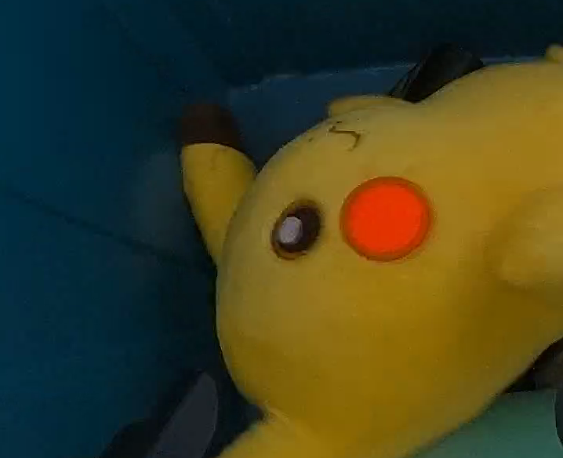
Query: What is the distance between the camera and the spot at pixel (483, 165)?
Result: 0.133 m.
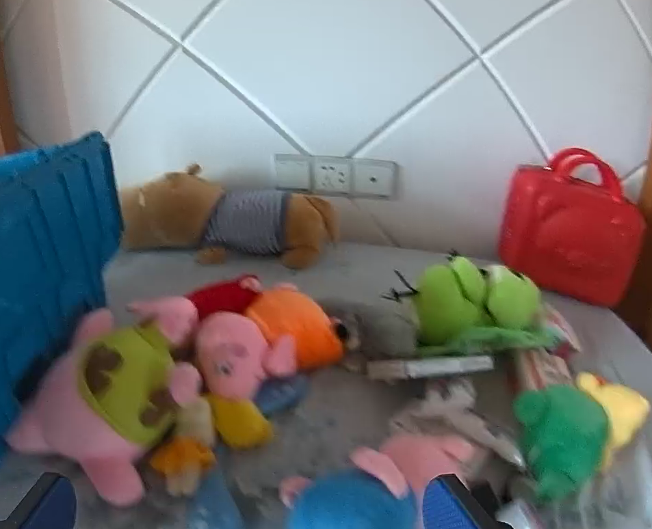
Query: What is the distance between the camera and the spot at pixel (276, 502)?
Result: 0.378 m.
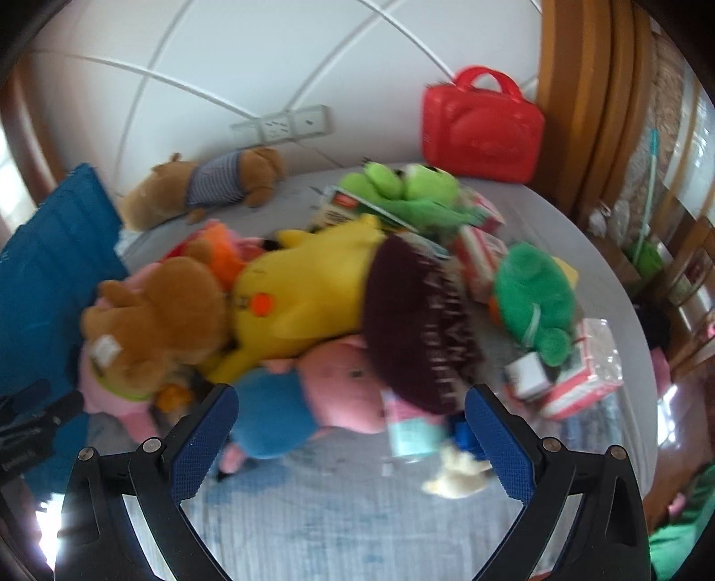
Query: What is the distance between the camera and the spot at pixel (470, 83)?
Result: 0.417 m.
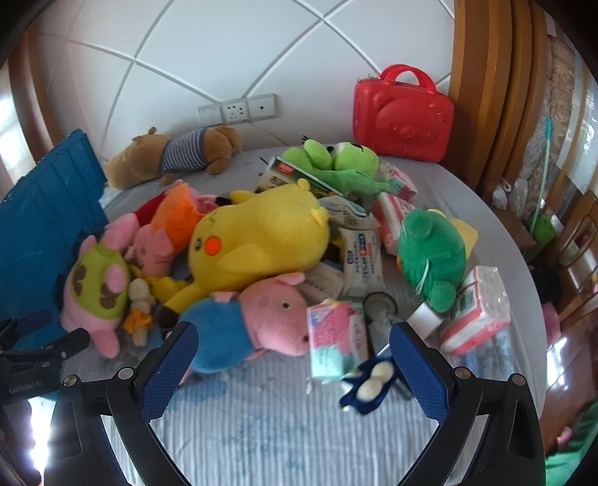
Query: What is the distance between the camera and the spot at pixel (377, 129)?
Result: 0.569 m.
